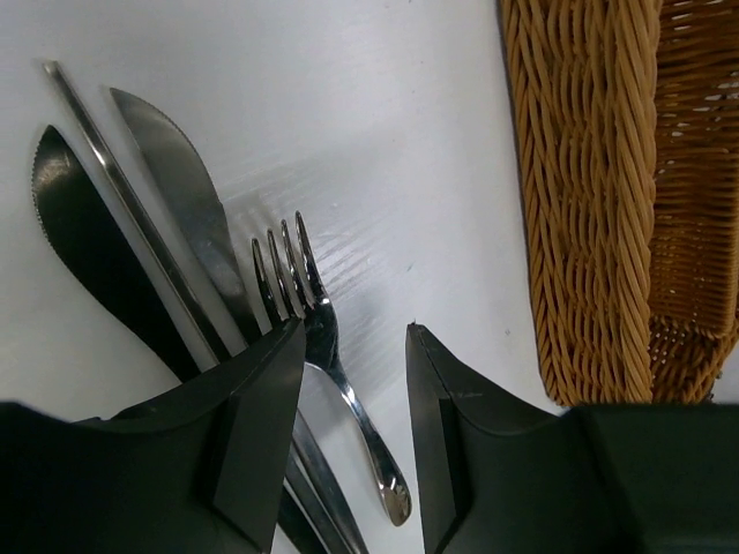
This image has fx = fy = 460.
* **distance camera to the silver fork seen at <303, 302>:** 156 millimeters
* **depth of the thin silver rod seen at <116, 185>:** 114 millimeters
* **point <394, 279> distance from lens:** 181 millimeters
